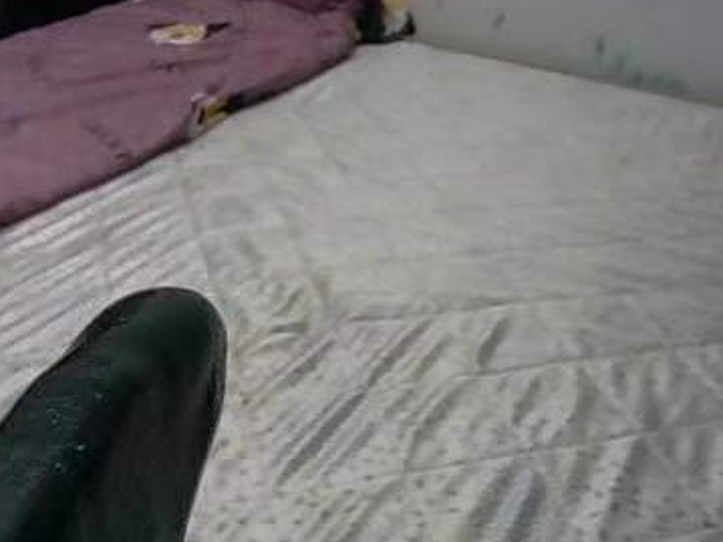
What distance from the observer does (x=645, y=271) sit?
0.821 m

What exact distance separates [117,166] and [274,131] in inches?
8.67

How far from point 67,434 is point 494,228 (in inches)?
33.05

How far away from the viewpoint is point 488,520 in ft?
1.750

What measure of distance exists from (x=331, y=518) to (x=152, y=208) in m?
0.487

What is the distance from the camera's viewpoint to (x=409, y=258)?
82.8 cm

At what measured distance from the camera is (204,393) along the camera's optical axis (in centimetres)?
9.8

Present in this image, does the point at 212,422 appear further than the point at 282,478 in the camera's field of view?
No

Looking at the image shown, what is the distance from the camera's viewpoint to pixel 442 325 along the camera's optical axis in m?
0.729

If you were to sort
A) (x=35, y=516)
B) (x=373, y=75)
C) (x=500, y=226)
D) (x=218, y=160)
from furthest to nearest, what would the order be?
(x=373, y=75), (x=218, y=160), (x=500, y=226), (x=35, y=516)

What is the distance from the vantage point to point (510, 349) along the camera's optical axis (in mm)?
698

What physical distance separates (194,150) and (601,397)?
2.043 ft

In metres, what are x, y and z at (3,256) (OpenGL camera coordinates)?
(-0.343, 0.013, -0.820)

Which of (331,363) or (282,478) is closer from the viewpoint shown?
(282,478)

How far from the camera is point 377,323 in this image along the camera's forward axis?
73.0cm

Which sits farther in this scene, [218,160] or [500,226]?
[218,160]

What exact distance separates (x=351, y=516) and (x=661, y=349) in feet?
1.090

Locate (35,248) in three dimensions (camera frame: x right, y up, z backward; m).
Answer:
(-0.319, 0.021, -0.836)

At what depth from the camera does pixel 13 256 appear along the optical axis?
82.0cm

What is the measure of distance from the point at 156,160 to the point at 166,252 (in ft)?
0.756

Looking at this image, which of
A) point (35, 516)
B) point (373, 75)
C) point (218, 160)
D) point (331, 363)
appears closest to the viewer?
point (35, 516)

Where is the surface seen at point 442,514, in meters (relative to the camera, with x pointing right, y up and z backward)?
(0.053, -0.162, -0.537)

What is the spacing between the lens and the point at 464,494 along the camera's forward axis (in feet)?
1.814
